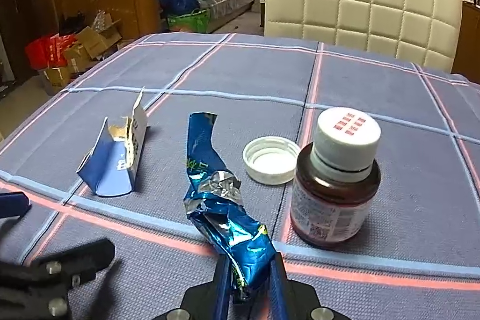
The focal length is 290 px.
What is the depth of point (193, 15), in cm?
217.7
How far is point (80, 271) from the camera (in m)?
0.108
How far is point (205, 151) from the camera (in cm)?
13.2
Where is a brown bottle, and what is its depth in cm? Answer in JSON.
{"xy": [338, 176], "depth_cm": 12.4}
